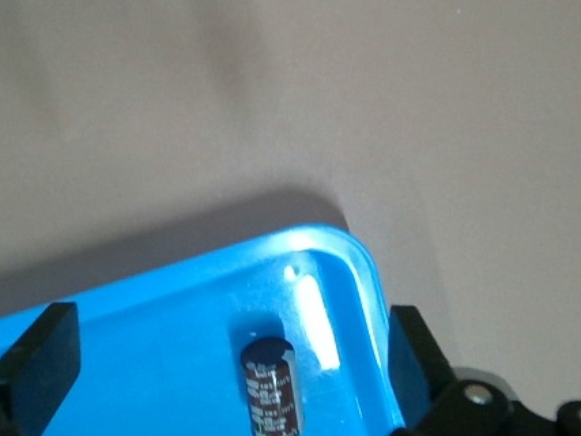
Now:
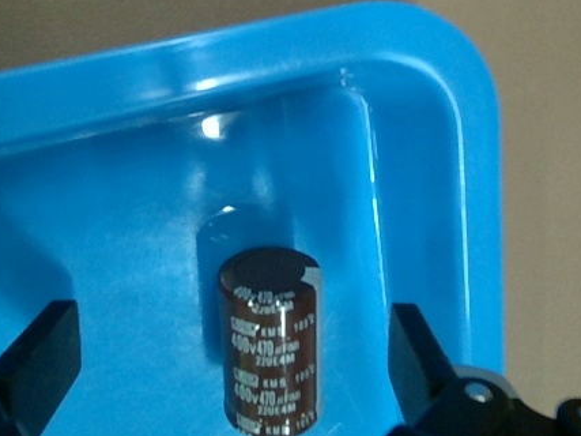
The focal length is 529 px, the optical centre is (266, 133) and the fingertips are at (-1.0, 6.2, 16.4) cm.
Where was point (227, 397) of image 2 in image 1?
[251, 423]
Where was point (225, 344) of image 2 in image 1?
[245, 393]
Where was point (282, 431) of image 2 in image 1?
out of view
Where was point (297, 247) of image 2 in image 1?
[286, 338]
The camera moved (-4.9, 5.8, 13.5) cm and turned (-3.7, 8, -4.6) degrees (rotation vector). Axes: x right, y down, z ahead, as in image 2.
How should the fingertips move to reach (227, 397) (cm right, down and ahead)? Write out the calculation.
In image 1: (251, 423)
Lens distortion: small
Without the rotation = (251, 423) rotated by (3.7, -8, 4.6) degrees = (156, 379)
Parallax in x = 156 - 227 = -71 px
Pixels from centre = 156 - 266 = -110 px
Depth = (focal length · move right - pixels from centre · move ahead) / parallax = (529 · (-4.9) - (-110) · 13.5) / (-71) = (-2592.1 - (-1485)) / (-71) = -1107.1 / (-71) = 15.6 cm
Right of the camera = (x - centre x) · depth / focal length = (227 - 266) · 15.6 / 529 = -1.2 cm
Down from the camera = (y - centre y) · depth / focal length = (397 - 133) · 15.6 / 529 = 7.8 cm
From the fingertips = (right, down, depth) - fingertips = (-1.2, 7.8, 15.6) - (-1.0, 6.2, 16.4) = (-0.2, 1.6, -0.8) cm
Between the fingers? maybe
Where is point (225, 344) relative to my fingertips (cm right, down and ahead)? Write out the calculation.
In image 1: (245, 393)
Lens distortion: small
Without the rotation = (245, 393) rotated by (3.7, -8, 4.6) degrees = (153, 351)
Parallax in x = 153 - 225 = -72 px
Pixels from centre = 153 - 266 = -113 px
Depth = (focal length · move right - pixels from centre · move ahead) / parallax = (529 · (-4.9) - (-113) · 13.5) / (-72) = (-2592.1 - (-1525.5)) / (-72) = -1066.6 / (-72) = 14.8 cm
Right of the camera = (x - centre x) · depth / focal length = (225 - 266) · 14.8 / 529 = -1.1 cm
Down from the camera = (y - centre y) · depth / focal length = (344 - 133) · 14.8 / 529 = 5.9 cm
From the fingertips = (right, down, depth) - fingertips = (-1.1, 5.9, 14.8) - (-1.0, 6.2, 16.4) = (-0.1, -0.3, -1.6) cm
Between the fingers? yes
